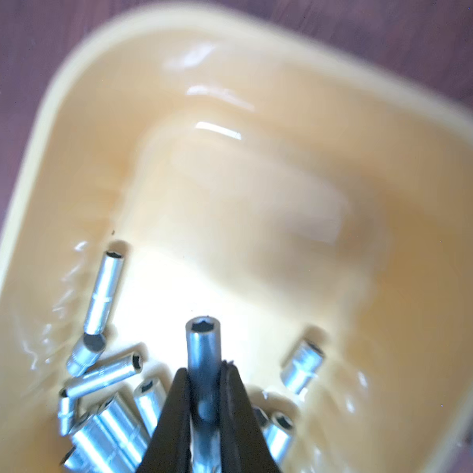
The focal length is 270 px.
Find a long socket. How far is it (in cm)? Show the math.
Position in the image: (118, 370)
Endpoints: (66, 392), (142, 359)
Size in pixels = √((142 − 66)² + (392 − 359)²) = 83 px
Actual size ≈ 4.9 cm
Depth = focal length × actual size ÷ size in pixels = 270 × 4.9 ÷ 83 = 15.9 cm
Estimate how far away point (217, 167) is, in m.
0.140
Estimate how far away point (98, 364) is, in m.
0.159
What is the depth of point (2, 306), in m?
0.111
